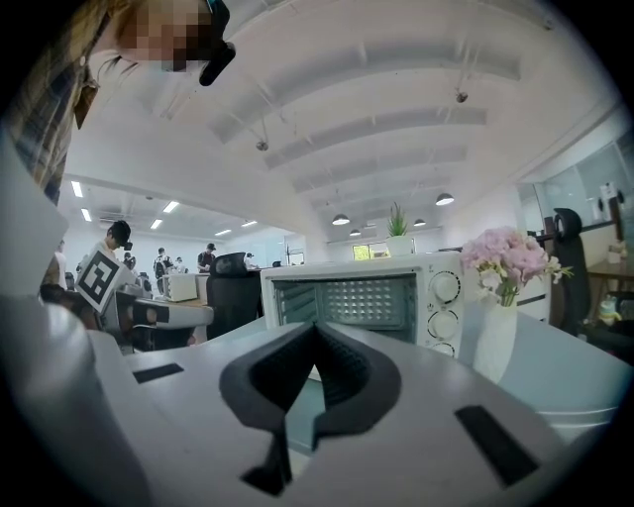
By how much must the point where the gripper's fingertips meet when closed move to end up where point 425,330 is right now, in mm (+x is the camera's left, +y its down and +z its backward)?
(-187, 80, -96)

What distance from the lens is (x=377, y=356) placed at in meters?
0.060

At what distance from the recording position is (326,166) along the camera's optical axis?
3434mm

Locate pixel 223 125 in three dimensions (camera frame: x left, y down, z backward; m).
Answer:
(1.639, -2.176, -1.855)

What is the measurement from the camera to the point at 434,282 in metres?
0.198

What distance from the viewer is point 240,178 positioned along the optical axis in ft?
9.177

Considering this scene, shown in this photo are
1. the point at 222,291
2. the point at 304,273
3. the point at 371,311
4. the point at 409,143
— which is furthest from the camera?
the point at 409,143

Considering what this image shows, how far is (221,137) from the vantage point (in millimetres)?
2069

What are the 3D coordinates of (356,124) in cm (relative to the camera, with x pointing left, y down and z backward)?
(-72.0, -243.0, -230.5)

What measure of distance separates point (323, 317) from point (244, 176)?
11.216 feet

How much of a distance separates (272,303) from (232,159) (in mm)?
3454

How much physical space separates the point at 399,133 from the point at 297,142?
6.991 ft

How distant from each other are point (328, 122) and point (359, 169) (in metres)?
1.588

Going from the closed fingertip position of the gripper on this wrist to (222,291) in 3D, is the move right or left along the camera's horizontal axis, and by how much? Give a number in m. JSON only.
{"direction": "left", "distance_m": 0.670}

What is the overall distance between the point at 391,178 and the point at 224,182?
4131mm

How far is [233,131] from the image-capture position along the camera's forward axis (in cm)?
202.6

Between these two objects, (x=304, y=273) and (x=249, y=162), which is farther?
(x=249, y=162)

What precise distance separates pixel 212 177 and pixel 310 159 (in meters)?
2.136

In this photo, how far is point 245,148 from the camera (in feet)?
8.022

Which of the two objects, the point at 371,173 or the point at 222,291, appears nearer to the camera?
the point at 222,291

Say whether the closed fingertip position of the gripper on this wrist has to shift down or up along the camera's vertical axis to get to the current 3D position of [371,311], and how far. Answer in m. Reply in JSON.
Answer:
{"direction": "down", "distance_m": 0.152}

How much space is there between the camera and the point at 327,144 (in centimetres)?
277.5

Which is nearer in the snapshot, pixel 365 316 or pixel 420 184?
pixel 365 316

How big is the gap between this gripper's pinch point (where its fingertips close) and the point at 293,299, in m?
0.333

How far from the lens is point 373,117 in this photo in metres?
2.126

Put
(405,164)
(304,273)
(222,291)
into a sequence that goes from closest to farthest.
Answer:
(304,273) → (222,291) → (405,164)

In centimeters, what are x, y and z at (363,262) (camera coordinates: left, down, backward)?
(-7.8, 2.0, -25.4)
